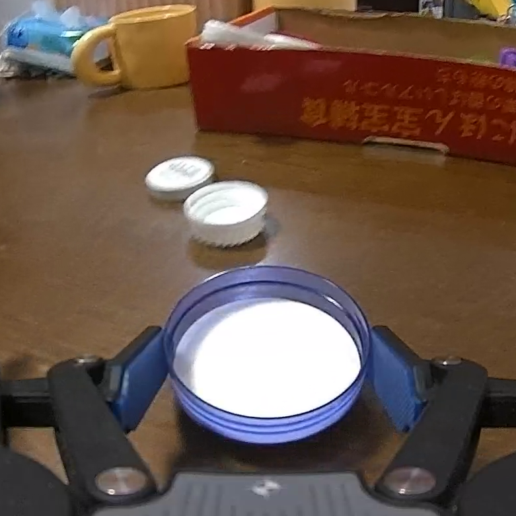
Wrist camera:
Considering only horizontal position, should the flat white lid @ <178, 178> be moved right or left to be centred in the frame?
Right.
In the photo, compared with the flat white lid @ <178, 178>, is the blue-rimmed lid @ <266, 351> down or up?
Down.
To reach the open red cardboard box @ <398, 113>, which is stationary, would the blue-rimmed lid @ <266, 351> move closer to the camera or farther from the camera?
Farther.
